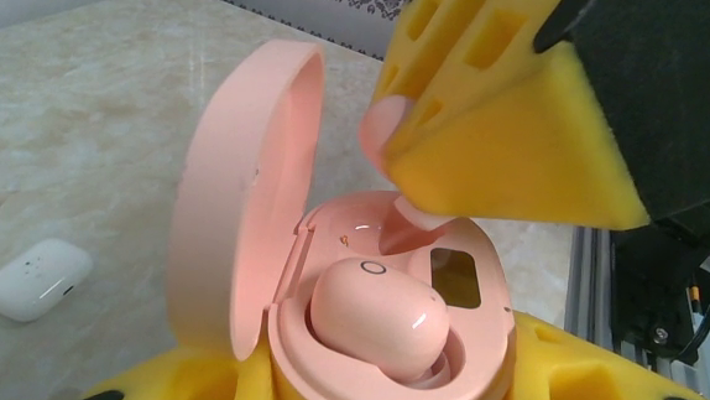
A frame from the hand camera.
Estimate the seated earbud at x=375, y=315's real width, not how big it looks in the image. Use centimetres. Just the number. 1.4
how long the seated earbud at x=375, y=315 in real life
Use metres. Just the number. 0.020
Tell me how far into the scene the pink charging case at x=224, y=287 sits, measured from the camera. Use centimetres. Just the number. 5.4
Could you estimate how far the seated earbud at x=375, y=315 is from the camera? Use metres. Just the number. 0.068
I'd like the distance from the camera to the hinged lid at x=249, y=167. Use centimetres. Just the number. 5.4
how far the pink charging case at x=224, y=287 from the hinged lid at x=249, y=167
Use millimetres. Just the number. 14
